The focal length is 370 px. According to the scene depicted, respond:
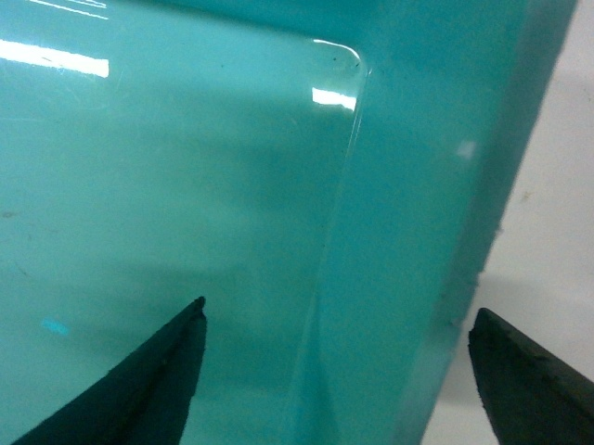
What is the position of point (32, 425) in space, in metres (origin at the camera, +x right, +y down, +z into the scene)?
(-0.117, 0.085, 0.160)

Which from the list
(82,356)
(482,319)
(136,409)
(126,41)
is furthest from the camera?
(82,356)

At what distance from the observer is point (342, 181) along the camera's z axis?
0.131 meters

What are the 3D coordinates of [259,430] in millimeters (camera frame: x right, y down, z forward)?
(-18, 83, 152)

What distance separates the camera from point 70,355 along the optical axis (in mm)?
152

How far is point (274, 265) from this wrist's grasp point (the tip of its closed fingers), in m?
0.044

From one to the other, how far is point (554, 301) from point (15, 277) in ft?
0.687

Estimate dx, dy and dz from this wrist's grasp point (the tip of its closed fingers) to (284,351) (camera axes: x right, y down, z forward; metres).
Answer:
(-0.017, 0.025, 0.045)

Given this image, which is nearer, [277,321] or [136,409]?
[136,409]

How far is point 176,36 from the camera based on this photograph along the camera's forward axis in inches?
4.87

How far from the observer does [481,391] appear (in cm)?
9.5

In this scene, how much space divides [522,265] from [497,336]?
0.207 feet

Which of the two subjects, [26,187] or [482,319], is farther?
[26,187]

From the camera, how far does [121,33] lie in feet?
0.408

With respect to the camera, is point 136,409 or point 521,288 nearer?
point 136,409

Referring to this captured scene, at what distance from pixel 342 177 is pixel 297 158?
1.7 cm

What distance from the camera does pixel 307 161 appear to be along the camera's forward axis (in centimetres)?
13.1

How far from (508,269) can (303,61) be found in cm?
10.6

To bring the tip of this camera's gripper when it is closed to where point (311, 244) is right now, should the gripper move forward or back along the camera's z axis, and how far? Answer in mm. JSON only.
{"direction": "forward", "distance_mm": 36}

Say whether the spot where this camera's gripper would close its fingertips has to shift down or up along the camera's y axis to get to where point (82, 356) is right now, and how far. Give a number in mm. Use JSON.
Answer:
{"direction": "down", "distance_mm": 29}

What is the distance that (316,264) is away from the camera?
139mm

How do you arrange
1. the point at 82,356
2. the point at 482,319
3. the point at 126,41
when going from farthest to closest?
the point at 82,356 > the point at 126,41 > the point at 482,319

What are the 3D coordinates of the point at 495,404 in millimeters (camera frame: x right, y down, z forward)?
(46, 43, 90)

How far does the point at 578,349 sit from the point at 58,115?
0.214 metres

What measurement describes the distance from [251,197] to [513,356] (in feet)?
0.305

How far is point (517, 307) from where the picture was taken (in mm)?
141

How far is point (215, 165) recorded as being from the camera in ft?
0.435
